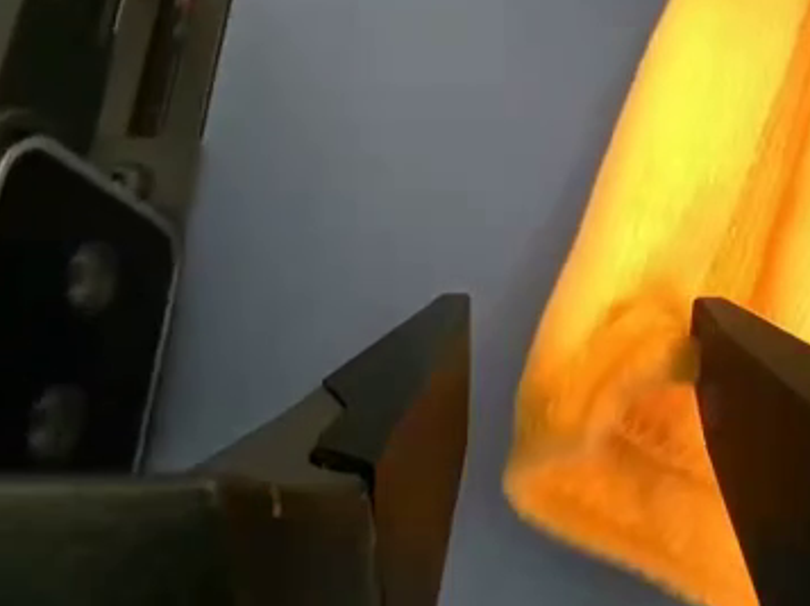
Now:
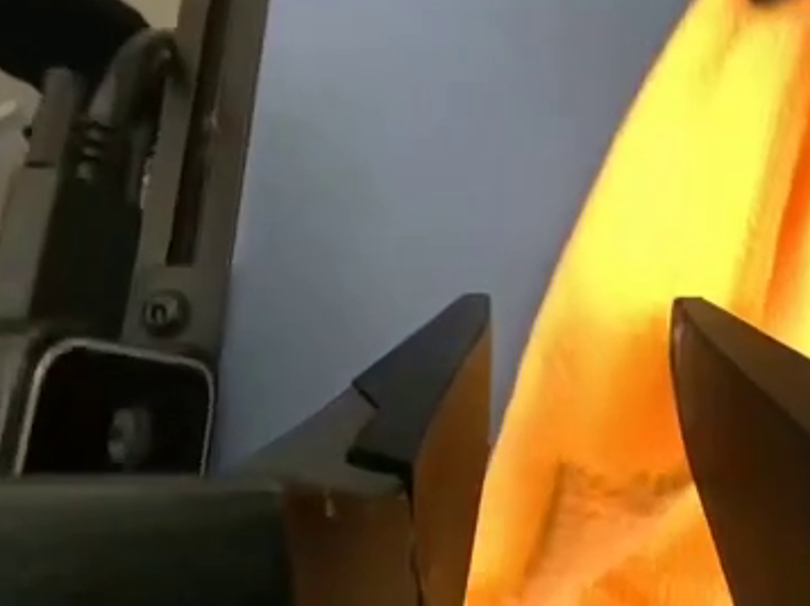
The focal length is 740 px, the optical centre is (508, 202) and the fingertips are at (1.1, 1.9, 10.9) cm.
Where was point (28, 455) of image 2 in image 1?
out of view
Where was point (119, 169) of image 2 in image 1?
[93, 0]
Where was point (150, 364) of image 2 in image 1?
[117, 203]
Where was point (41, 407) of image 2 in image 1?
[0, 210]
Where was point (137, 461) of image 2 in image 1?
[99, 310]
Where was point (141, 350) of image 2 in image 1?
[108, 188]
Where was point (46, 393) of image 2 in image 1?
[6, 195]
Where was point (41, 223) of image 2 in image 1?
[9, 22]
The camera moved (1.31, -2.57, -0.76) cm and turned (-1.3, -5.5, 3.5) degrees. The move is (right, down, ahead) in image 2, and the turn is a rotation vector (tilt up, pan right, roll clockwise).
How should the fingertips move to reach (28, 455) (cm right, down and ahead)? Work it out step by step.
Same point in image 1: out of view, so can't triangulate
Depth ≈ 10.6 cm
Right of the camera = (x − centre x) × depth ÷ focal length = (28 − 508) × 10.6 ÷ 740 = -6.9 cm
Down from the camera = (y − centre y) × depth ÷ focal length = (455 − 202) × 10.6 ÷ 740 = 3.6 cm
Offset = (right, down, depth) − fingertips = (-6.9, 3.6, 10.6) − (1.1, 1.9, 10.9) = (-8.0, 1.7, -0.3) cm
Would closing now pinch that exact spot? no
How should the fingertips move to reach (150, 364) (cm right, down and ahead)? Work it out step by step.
Same point in image 1: (117, 203)
Lens distortion: small
Corrected for the turn = (117, 203) rotated by (1.3, 5.5, -3.5) degrees = (204, 207)
Disparity in y = 207 − 364 = -157 px
Pixels from centre = 207 − 202 = 5 px
Depth = (focal length × move down − pixels from centre × move ahead) ÷ disparity = (740 × (-2.57) − 5 × (-0.76)) ÷ (-157) = (-1901.8 − (-3.8)) ÷ (-157) = -1898 ÷ (-157) = 12.1 cm
Right of the camera = (x − centre x) × depth ÷ focal length = (150 − 508) × 12.1 ÷ 740 = -5.9 cm
Down from the camera = (y − centre y) × depth ÷ focal length = (364 − 202) × 12.1 ÷ 740 = 2.6 cm
Offset = (right, down, depth) − fingertips = (-5.9, 2.6, 12.1) − (1.1, 1.9, 10.9) = (-7.0, 0.7, 1.2) cm
Would closing now pinch that exact spot? no
